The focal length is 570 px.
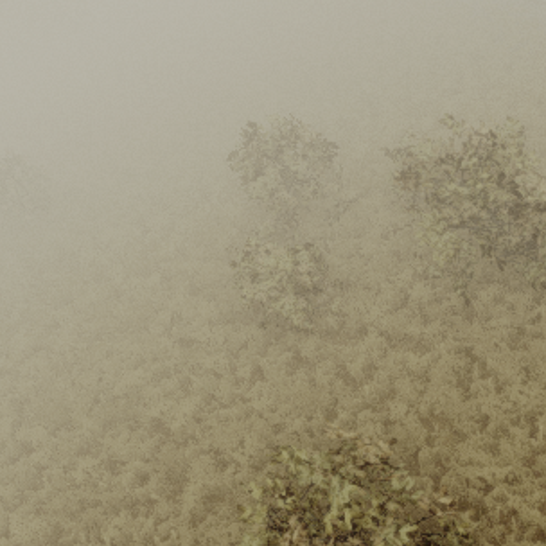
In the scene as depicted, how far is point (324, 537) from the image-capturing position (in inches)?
264

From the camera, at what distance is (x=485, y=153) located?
10455mm

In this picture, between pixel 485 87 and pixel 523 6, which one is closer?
pixel 485 87

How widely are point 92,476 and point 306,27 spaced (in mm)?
31527

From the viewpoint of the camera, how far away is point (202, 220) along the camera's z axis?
61.5 ft

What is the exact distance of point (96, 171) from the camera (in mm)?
26554

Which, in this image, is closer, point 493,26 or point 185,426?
point 185,426

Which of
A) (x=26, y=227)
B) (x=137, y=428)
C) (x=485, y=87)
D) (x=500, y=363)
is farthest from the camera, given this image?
(x=26, y=227)

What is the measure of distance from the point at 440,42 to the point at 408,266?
55.8ft

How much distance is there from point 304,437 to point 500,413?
3.45m

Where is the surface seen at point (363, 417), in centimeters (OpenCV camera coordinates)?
(167, 263, 1028)

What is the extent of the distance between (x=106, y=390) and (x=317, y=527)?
26.7 ft

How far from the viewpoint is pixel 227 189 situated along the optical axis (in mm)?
20202

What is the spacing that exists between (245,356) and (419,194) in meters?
5.98

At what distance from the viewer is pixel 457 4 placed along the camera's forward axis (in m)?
28.5

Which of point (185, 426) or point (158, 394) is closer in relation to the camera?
point (185, 426)

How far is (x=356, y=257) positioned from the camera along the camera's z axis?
14425 mm

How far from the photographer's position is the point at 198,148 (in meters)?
24.5

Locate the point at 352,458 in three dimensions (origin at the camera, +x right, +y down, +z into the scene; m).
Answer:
(0.97, 2.23, 6.78)

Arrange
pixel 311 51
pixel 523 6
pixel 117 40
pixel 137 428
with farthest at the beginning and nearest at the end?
pixel 117 40, pixel 311 51, pixel 523 6, pixel 137 428
